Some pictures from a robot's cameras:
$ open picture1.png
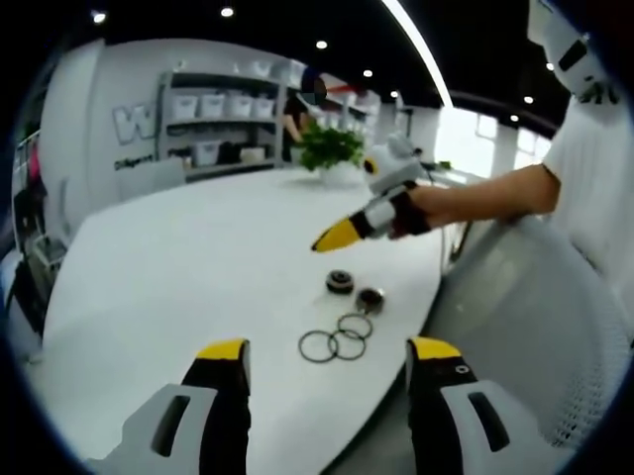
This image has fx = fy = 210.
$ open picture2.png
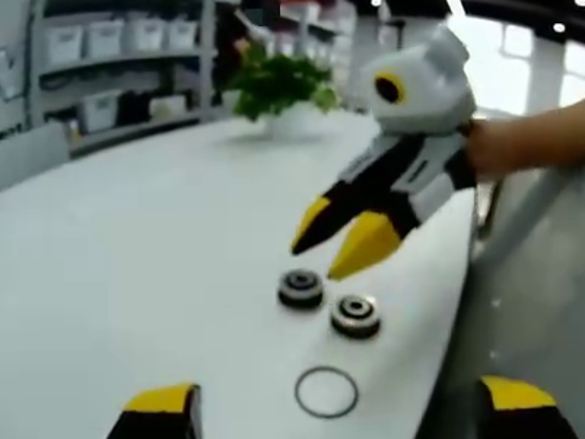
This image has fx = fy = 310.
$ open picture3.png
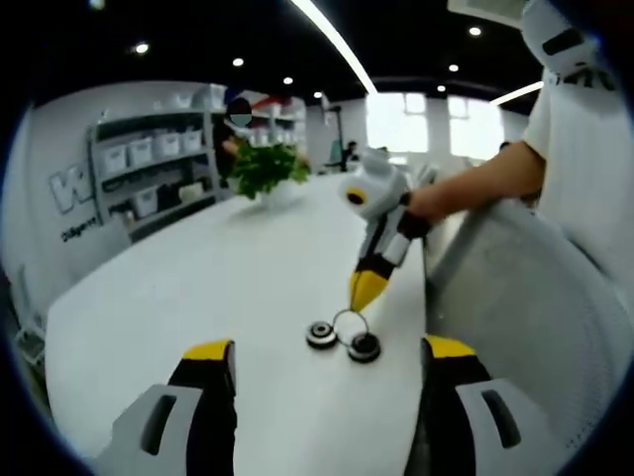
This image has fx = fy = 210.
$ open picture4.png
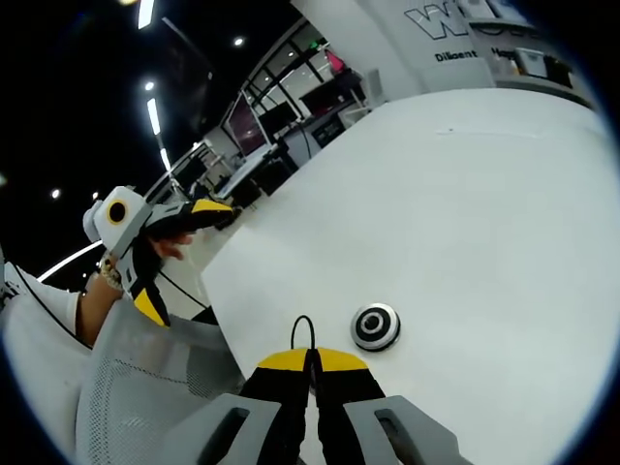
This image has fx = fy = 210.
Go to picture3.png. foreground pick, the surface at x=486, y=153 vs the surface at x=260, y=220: The surface at x=260, y=220
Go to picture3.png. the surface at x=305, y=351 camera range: 25 cm
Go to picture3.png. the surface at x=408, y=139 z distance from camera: 425 cm
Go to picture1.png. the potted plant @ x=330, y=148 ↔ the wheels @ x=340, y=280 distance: 73 cm
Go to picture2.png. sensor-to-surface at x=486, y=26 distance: 354 cm
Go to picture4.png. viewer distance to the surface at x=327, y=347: 18 cm
